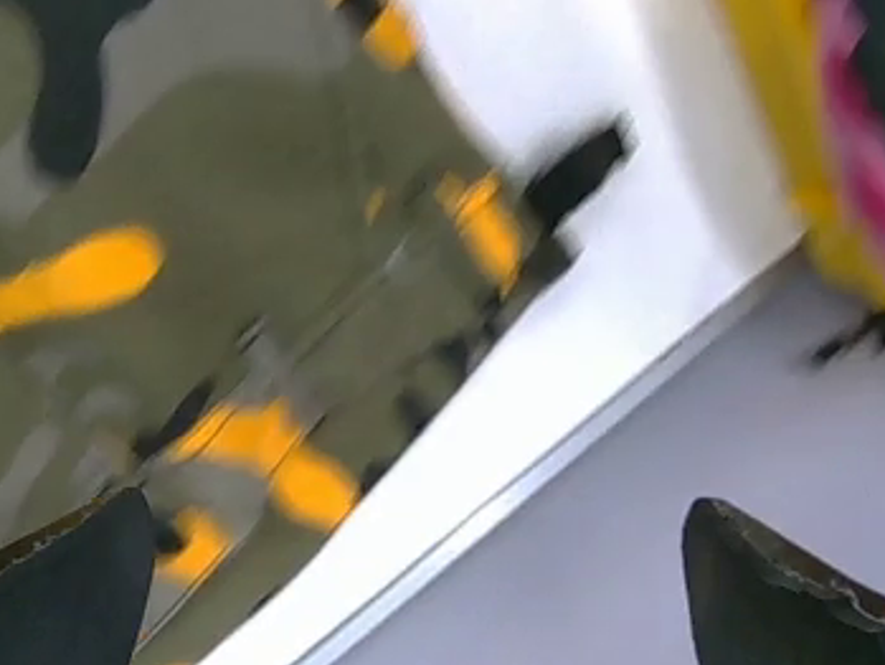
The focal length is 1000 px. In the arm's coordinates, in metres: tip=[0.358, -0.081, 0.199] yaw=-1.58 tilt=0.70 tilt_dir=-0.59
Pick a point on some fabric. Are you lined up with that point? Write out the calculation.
Fabric: at (64, 186)
Going straight down, the gripper lands at: (210, 313)
Error right in the picture ≈ -0.035 m
Error up in the picture ≈ 0.037 m
Picture right, in the arm's axes = (cos(yaw), sin(yaw)) = (cos(-1.58), sin(-1.58)) = (-0.009, -1.000)
Picture up, in the arm's axes = (-sin(yaw), cos(yaw)) = (1.000, -0.009)
Move = error right * picture right + error up * picture up = -0.035 * (-0.009, -1.000) + 0.037 * (1.000, -0.009) = (0.037, 0.035) m
Target = tip + move = (0.358, -0.081) + (0.037, 0.035) = (0.395, -0.046) m
Distance to move = sqrt(0.037^2 + 0.035^2) = 0.051 m
Lined up (within 0.02 m)? 0.051 >= 0.02, so no
